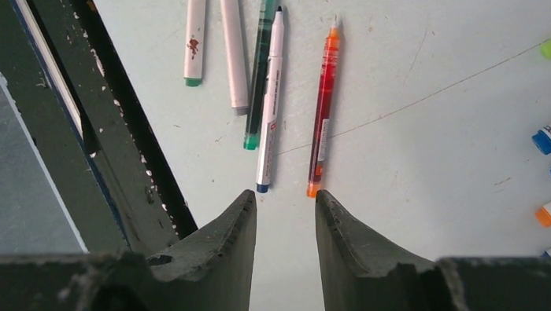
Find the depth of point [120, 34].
Looks like 28.4 cm.
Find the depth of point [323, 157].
Looks like 23.5 cm.
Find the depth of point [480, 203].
Looks like 21.0 cm.
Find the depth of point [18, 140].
Looks like 35.4 cm.
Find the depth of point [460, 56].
Looks like 19.6 cm.
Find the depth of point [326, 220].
Looks like 11.9 cm.
